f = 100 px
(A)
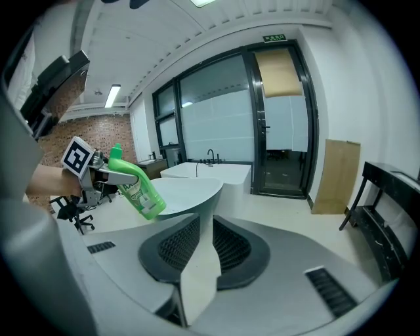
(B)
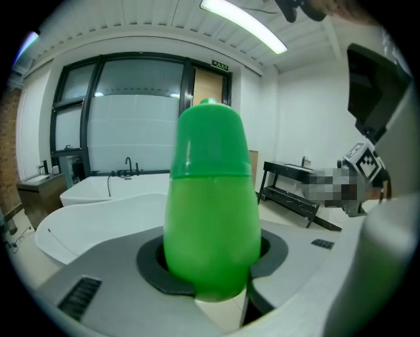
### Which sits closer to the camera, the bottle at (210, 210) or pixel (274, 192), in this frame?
The bottle at (210, 210).

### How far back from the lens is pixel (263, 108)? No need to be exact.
1.7 meters.

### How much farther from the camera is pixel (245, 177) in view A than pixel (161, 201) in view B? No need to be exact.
0.4 meters.

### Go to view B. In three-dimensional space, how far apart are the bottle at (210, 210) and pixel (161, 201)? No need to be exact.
0.8 meters.

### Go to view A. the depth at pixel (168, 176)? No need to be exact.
1.6 meters.

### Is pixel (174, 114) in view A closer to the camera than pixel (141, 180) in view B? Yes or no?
No.

